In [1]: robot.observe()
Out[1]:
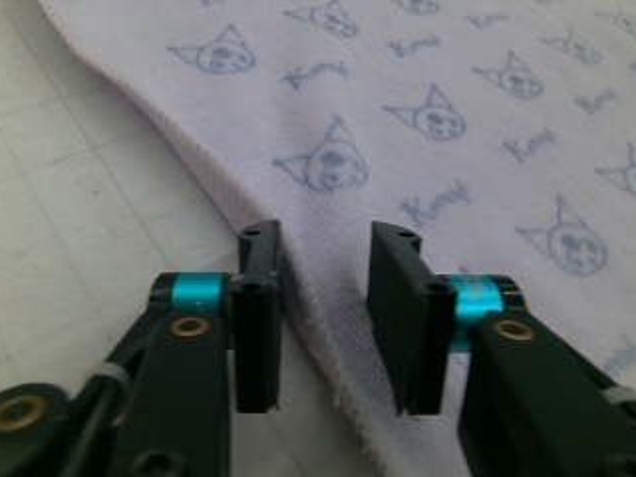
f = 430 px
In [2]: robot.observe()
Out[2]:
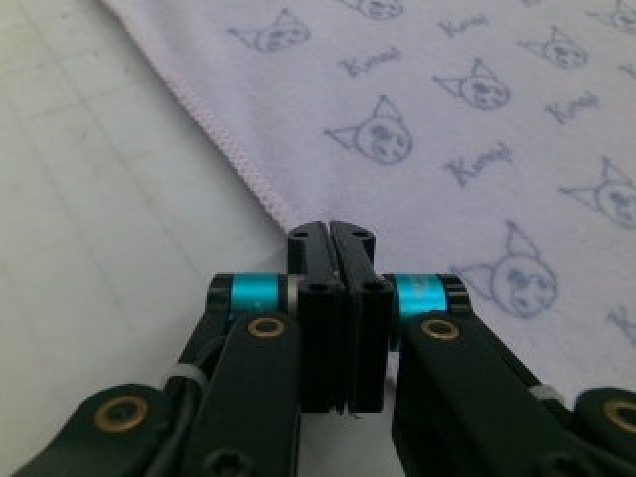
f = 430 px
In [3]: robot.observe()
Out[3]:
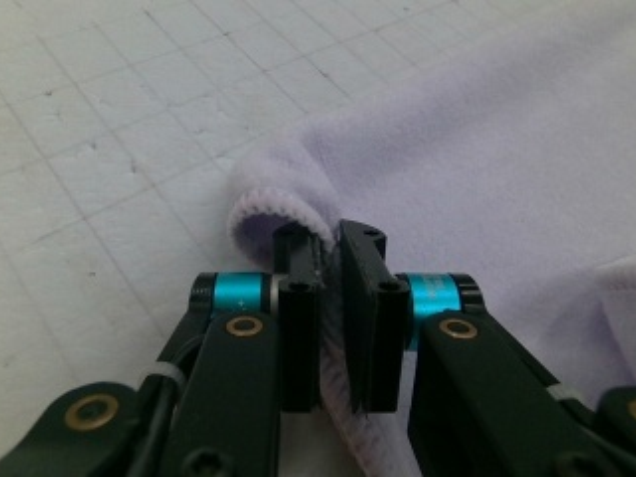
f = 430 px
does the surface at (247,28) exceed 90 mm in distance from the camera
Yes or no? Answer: yes
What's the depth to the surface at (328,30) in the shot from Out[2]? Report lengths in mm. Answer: 173 mm
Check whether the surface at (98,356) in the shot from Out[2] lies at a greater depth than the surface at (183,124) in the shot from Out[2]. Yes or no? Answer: no
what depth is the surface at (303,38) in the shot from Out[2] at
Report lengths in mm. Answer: 166 mm
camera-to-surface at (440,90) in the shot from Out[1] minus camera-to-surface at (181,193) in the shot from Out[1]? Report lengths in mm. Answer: 52 mm
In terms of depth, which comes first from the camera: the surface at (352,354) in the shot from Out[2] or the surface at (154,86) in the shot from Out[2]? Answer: the surface at (352,354) in the shot from Out[2]
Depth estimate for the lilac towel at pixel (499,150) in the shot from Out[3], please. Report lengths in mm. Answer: 161 mm
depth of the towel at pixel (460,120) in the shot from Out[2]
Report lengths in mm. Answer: 154 mm
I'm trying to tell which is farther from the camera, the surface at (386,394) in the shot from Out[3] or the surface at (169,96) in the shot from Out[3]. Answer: the surface at (169,96) in the shot from Out[3]
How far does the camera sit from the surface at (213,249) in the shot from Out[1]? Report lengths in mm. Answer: 114 mm
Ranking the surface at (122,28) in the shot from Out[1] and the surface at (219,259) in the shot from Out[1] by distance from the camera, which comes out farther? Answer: the surface at (122,28) in the shot from Out[1]
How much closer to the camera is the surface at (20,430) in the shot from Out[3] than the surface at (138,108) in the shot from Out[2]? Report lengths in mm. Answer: 56 mm
